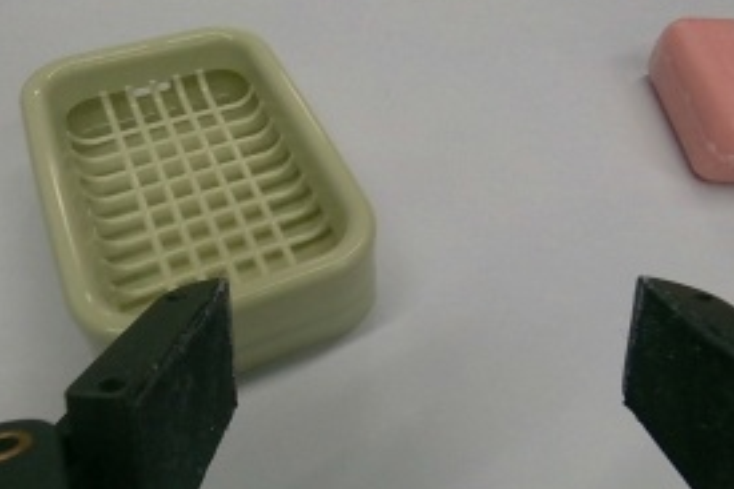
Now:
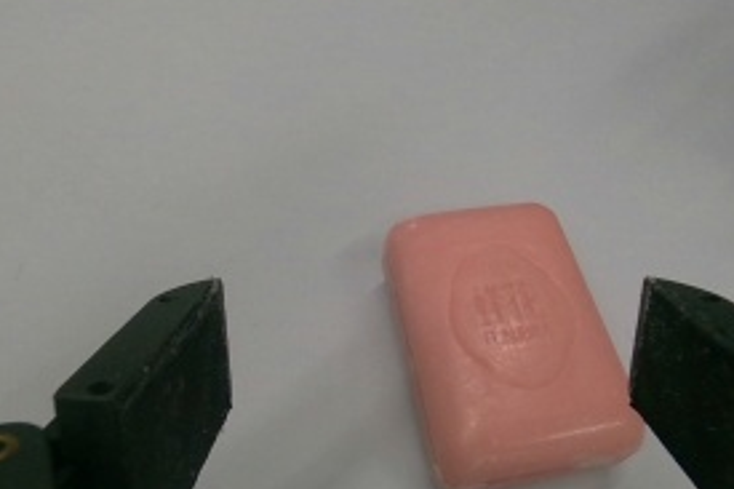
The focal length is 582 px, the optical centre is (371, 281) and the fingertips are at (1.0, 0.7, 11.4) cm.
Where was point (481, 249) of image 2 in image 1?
out of view
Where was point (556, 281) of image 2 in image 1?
out of view
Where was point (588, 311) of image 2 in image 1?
out of view
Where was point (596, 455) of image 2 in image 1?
out of view
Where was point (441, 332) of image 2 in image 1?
[717, 74]
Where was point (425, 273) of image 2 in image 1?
[700, 46]
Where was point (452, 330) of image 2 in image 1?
[724, 74]
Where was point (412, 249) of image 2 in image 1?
[688, 34]
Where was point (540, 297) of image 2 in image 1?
out of view
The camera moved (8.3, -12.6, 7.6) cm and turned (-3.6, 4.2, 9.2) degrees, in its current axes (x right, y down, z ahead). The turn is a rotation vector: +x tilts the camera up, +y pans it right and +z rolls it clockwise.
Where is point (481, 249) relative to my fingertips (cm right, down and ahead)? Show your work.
In image 1: out of view, so can't triangulate
Depth: about 16.1 cm
Right of the camera = (x - centre x) * depth / focal length = (481 - 371) * 16.1 / 582 = 3.0 cm
Down from the camera = (y - centre y) * depth / focal length = (249 - 281) * 16.1 / 582 = -0.9 cm
From the fingertips = (right, down, depth) - fingertips = (3.0, -0.9, 16.1) - (1.0, 0.7, 11.4) = (2.0, -1.6, 4.7) cm
If I closed now, would that point be between the fingertips? no
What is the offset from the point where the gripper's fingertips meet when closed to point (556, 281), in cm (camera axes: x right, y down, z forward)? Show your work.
In image 1: out of view, so can't triangulate
Depth: about 15.6 cm
Right of the camera = (x - centre x) * depth / focal length = (556 - 371) * 15.6 / 582 = 5.0 cm
Down from the camera = (y - centre y) * depth / focal length = (281 - 281) * 15.6 / 582 = 0.0 cm
From the fingertips = (right, down, depth) - fingertips = (5.0, 0.0, 15.6) - (1.0, 0.7, 11.4) = (4.0, -0.7, 4.2) cm
If I closed now, would that point be between the fingertips? no
